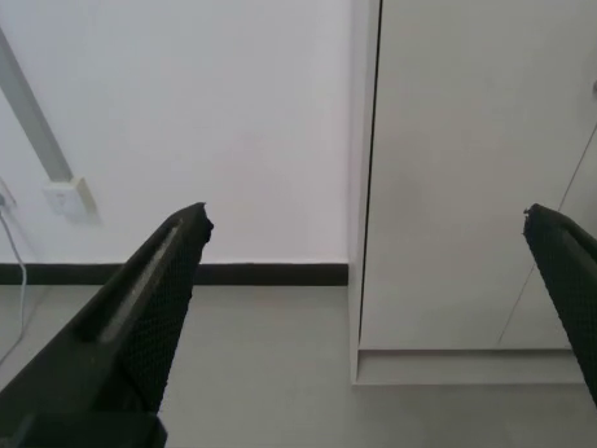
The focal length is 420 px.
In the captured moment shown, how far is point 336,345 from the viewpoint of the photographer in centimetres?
92.3

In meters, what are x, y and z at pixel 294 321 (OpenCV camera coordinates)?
(-0.010, 0.225, 0.970)

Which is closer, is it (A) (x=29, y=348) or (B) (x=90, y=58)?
(B) (x=90, y=58)

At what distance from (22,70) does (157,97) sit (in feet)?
0.72

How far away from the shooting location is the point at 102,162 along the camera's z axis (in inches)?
33.69

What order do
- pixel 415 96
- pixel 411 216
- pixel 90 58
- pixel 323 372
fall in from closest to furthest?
1. pixel 415 96
2. pixel 411 216
3. pixel 90 58
4. pixel 323 372

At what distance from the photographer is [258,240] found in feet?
3.18

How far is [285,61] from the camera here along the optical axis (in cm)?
71.3

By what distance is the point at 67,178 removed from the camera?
87.3 cm

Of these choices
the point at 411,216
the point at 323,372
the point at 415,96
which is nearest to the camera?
the point at 415,96

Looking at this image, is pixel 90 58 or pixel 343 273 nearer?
pixel 90 58

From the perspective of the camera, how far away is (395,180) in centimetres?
51.1

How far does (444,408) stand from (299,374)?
0.990 feet

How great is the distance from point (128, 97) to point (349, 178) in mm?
426

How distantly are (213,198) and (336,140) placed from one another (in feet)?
0.93

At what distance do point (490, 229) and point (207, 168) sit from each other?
544 millimetres

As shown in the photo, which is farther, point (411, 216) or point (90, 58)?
point (90, 58)

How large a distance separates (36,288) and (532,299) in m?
1.10

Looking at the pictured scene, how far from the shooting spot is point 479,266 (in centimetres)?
60.5

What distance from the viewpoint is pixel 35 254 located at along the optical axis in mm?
1023

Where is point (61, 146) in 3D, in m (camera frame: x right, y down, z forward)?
(-0.450, -0.146, 0.839)

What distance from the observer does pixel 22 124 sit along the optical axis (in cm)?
79.5

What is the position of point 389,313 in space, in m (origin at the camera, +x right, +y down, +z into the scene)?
(0.148, 0.149, 0.683)
